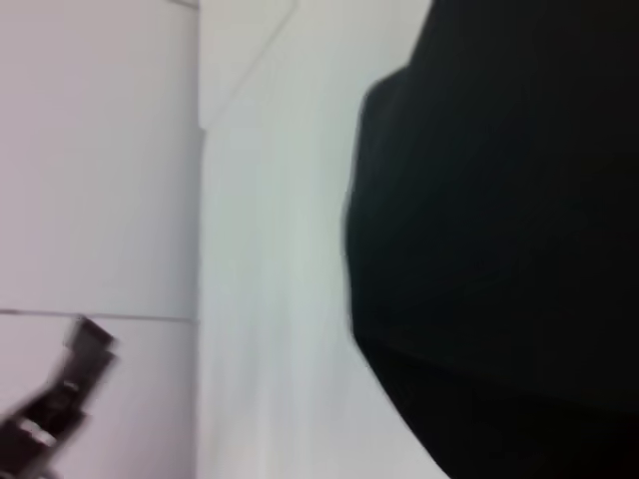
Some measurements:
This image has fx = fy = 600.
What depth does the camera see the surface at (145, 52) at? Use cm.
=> 75.3 cm.
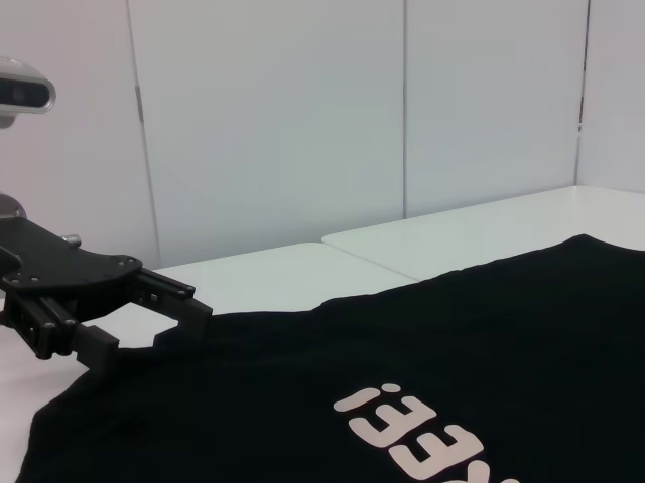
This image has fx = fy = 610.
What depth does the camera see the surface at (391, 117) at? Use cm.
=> 94.7 cm.
